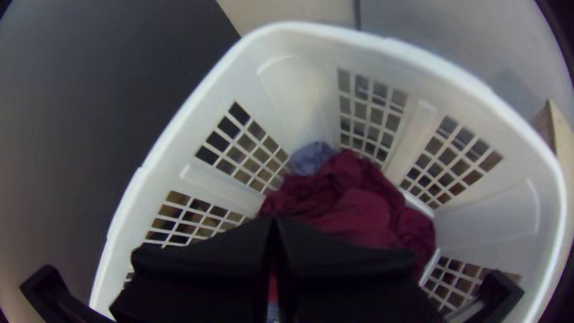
quick check: the maroon cloth at (365, 206) or pixel (357, 48) closer to cam? Reply in plain English.
Of the maroon cloth at (365, 206) and pixel (357, 48), the lower depth value goes to pixel (357, 48).
quick check: pixel (377, 119) or pixel (424, 62) closer to cam? Reply in plain English.
Of pixel (377, 119) and pixel (424, 62), the lower depth value goes to pixel (424, 62).
quick check: pixel (228, 181) or pixel (180, 160) closer to cam? Reply in plain English.
Of pixel (228, 181) and pixel (180, 160), the lower depth value goes to pixel (180, 160).
What is the direct line distance between pixel (150, 33) and the maroon cloth at (365, 206)? In inches, please. Reply in plain English.
The distance separating pixel (150, 33) and the maroon cloth at (365, 206) is roughly 32.8 inches.
From this vantage point, how far off is pixel (118, 45)? In inches, please. Reply in plain English.
From the viewpoint of this photo, pixel (118, 45) is 18.9 inches away.
Report the depth value at pixel (150, 33). In inches, please. Reply in plain English.
Pixel (150, 33) is at a depth of 21.2 inches.
If you stretched a string from pixel (118, 45) straight to pixel (228, 181), how long would it be? In inches, please. Reply in plain English.
The straight-line distance between pixel (118, 45) and pixel (228, 181) is 27.0 inches.
